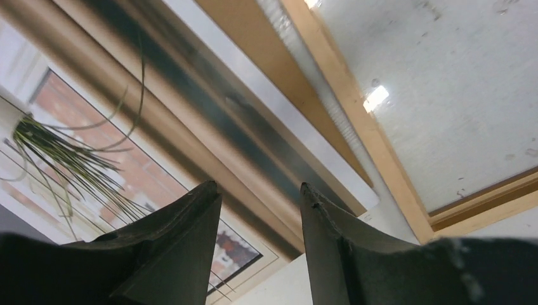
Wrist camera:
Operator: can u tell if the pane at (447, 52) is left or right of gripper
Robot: right
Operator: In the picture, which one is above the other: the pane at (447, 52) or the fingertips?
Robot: the pane at (447, 52)
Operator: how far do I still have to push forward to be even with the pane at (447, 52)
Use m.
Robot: 0.110 metres
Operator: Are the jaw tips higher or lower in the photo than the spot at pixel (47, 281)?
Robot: higher
